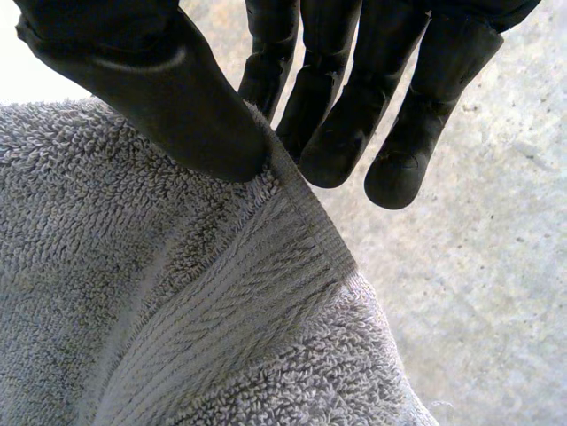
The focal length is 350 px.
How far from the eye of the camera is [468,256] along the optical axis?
0.63m

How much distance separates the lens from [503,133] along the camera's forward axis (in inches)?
24.47

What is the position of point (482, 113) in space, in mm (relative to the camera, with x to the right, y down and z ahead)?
(371, -178, 636)

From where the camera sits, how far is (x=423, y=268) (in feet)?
2.14

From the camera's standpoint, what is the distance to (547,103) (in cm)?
60.2

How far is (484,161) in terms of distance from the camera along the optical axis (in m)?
0.63

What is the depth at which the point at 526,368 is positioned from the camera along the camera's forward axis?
0.59 metres

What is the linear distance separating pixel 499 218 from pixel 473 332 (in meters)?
0.21

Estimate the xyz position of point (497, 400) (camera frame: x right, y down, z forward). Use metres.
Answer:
(0.376, 0.330, 0.598)

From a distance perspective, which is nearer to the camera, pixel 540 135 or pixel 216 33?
pixel 540 135

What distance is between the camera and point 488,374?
1.985 ft

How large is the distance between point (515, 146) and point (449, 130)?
0.11 meters

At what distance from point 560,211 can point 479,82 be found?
0.27 metres

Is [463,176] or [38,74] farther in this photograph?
[38,74]

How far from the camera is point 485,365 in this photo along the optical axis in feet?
1.99

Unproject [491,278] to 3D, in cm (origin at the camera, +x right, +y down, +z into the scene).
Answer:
(37.4, 12.1, 61.4)

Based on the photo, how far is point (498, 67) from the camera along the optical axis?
632mm

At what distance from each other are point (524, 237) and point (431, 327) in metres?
0.23

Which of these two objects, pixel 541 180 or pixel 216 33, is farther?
pixel 216 33

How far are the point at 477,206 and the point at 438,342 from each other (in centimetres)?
25.8

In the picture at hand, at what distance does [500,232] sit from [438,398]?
0.32 meters
